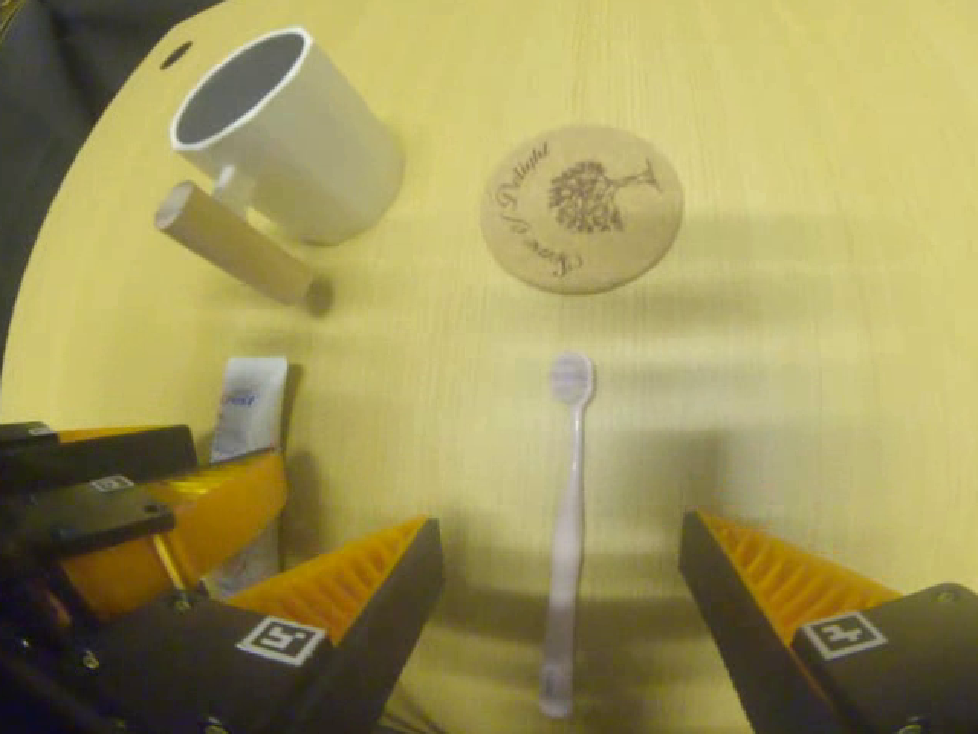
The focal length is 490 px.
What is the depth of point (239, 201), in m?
0.153
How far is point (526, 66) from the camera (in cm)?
25.7
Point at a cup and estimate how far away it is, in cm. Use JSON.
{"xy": [275, 126], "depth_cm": 14.7}
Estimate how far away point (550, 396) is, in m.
0.188
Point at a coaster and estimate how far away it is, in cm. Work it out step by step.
Location: (581, 194)
Endpoints: (482, 209), (682, 209)
Size in pixels = 682 - 482 = 200 px
True size ≈ 8.9 cm
Distance = focal length · true size / size in pixels = 490 · 8.9 / 200 = 21.8 cm
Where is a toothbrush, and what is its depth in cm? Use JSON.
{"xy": [573, 383], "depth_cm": 18.7}
